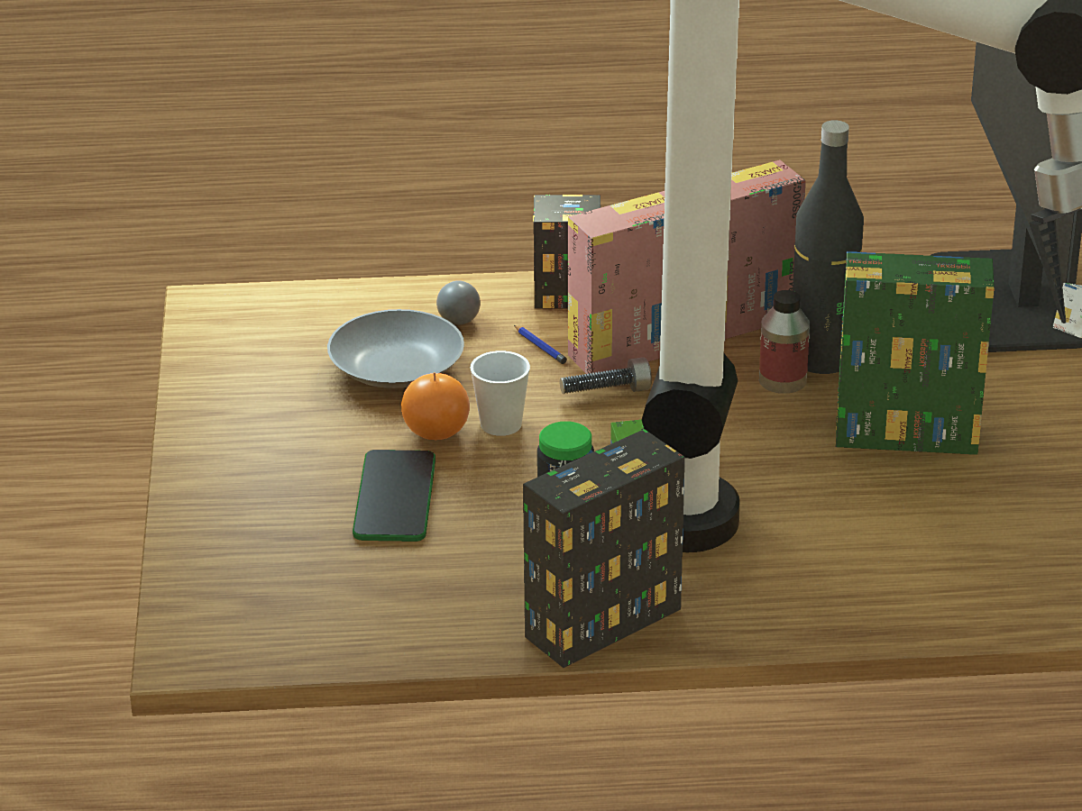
The estimated depth of the box at (602, 547) from the camera is 2.70 metres.
The vector from the box at (602, 547) to the bottle at (784, 345) has a length of 0.51 metres.
The real-world distance between the bowl at (395, 347) and the phone at (394, 496) is approximately 0.31 metres.
A string stretched from the point at (286, 367) to the point at (467, 355) would measure 0.21 metres.
From the lens, the phone at (394, 496) is about 2.98 metres away.
The camera depth at the bottle at (784, 345) is 3.12 metres.
Going straight from the point at (458, 59) to the point at (678, 442) covers 2.57 metres.
